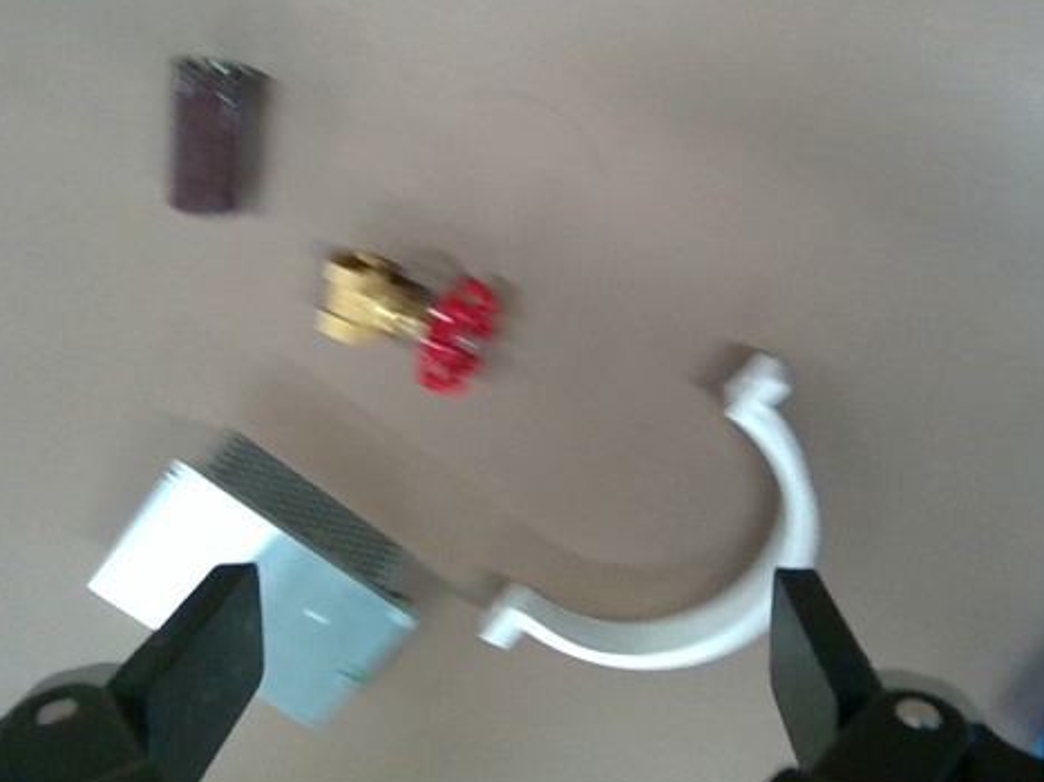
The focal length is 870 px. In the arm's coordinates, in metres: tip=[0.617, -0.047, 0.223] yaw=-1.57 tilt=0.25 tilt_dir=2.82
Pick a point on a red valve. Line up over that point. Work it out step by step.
Red valve: pixel (461, 316)
Spot straight below the gripper: (587, 263)
Gap right in the image ≈ -0.049 m
Gap up in the image ≈ -0.011 m
Image right, in the arm's axes = (cos(yaw), sin(yaw)) = (cos(-1.57), sin(-1.57)) = (0.001, -1.000)
Image up, in the arm's axes = (-sin(yaw), cos(yaw)) = (1.000, 0.001)
Move = gap right × image right + gap up × image up = -0.049 × (0.001, -1.000) + (-0.011) × (1.000, 0.001) = (-0.011, 0.049) m
Target = tip + move = (0.617, -0.047) + (-0.011, 0.049) = (0.606, 0.002) m
Length of the move = √((-0.011)² + 0.049²) = 0.050 m
Lined up before moving (within 0.02 m)? 0.050 ≥ 0.02, so no
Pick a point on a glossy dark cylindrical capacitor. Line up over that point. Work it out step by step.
Glossy dark cylindrical capacitor: pixel (213, 92)
Spot straight below the gripper: (587, 263)
Gap right in the image ≈ -0.149 m
Gap up in the image ≈ 0.077 m
Image right, in the arm's axes = (cos(yaw), sin(yaw)) = (cos(-1.57), sin(-1.57)) = (0.001, -1.000)
Image up, in the arm's axes = (-sin(yaw), cos(yaw)) = (1.000, 0.001)
Move = gap right × image right + gap up × image up = -0.149 × (0.001, -1.000) + 0.077 × (1.000, 0.001) = (0.077, 0.149) m
Target = tip + move = (0.617, -0.047) + (0.077, 0.149) = (0.694, 0.102) m
Length of the move = √(0.077² + 0.149²) = 0.168 m
Lined up before moving (within 0.02 m)? 0.168 ≥ 0.02, so no
